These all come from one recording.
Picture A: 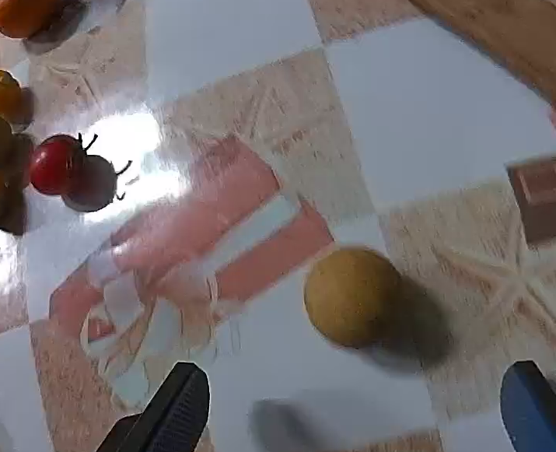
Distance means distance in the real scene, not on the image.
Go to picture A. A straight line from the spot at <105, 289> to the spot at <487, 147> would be 13 cm long.
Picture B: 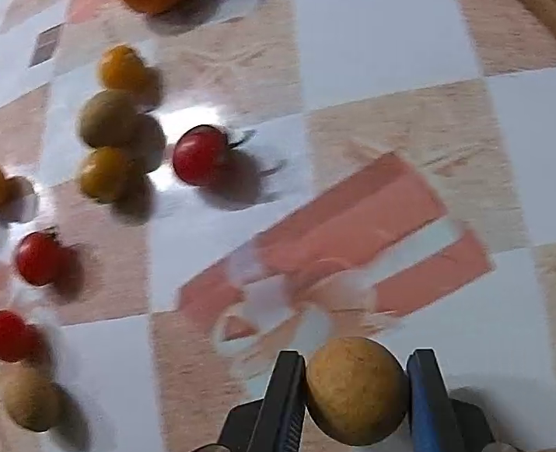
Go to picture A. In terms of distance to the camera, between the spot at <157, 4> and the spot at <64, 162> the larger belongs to the spot at <157, 4>.
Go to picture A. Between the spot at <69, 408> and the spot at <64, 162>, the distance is 8 cm.
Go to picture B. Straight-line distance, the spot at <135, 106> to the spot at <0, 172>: 8 cm.
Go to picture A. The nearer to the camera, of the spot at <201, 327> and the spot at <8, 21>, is the spot at <201, 327>.
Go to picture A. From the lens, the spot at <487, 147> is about 13 cm away.
